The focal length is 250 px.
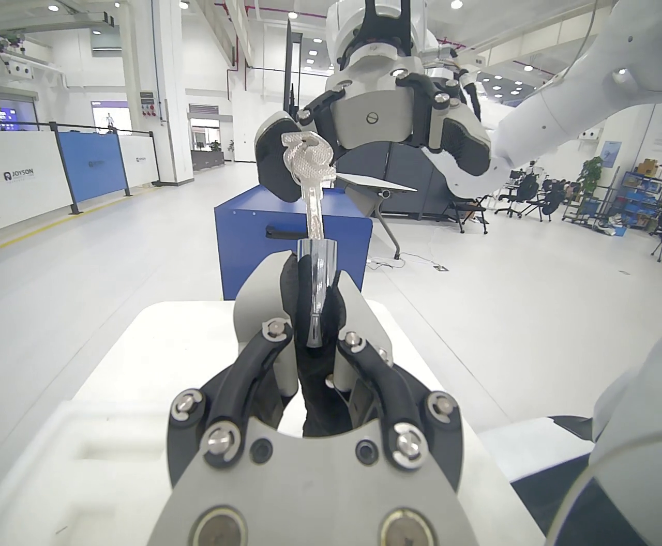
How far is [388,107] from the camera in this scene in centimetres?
16.8

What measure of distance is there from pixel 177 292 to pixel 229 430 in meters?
1.970

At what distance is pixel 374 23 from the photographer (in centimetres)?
18.1

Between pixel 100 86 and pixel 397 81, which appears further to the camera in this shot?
pixel 100 86

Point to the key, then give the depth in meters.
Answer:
(313, 192), 0.131 meters

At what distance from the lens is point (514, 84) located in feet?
18.314

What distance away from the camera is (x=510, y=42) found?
4.477 metres

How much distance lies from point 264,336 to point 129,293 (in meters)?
2.063

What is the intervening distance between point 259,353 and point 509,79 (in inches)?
337.27

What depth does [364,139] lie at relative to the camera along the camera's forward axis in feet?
0.629

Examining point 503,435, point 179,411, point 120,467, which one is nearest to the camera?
point 179,411

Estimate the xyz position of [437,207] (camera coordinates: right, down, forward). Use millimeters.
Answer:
(2244, -1297, 4543)

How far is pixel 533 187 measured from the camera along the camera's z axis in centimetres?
514.3

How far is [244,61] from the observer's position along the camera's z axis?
5.949 meters

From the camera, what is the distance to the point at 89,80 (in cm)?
422.8

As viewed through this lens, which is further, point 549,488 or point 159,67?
point 159,67

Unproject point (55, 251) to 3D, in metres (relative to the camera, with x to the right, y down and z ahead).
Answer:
(-2.534, -0.256, 2.229)

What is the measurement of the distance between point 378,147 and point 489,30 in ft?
12.300
